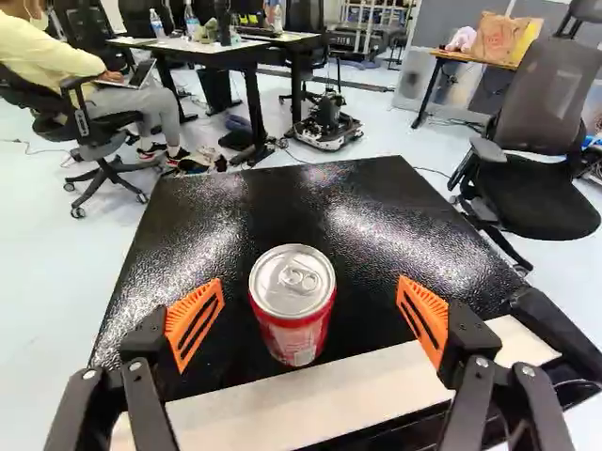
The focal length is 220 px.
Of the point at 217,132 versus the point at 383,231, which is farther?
the point at 217,132

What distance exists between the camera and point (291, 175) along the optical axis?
407 millimetres

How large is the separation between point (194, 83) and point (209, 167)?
3118 millimetres

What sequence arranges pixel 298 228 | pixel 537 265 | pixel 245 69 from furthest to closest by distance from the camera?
pixel 245 69 > pixel 537 265 > pixel 298 228

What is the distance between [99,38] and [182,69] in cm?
272.7

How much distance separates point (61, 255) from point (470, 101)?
3.959m

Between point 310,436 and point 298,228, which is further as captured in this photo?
point 298,228

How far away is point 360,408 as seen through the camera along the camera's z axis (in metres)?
0.175

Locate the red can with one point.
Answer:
(294, 318)

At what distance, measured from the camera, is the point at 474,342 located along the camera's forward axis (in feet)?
0.366

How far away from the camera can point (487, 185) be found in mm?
1019

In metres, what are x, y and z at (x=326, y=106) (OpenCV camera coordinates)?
(0.163, -1.207, 2.091)

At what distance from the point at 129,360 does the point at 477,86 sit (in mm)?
3540

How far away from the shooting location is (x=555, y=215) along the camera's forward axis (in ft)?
2.949

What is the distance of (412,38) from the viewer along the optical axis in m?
2.413

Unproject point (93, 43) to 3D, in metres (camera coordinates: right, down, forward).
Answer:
(-2.068, -1.838, 2.026)

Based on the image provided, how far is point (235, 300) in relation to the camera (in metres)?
0.236

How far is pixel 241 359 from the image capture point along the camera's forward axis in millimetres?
197
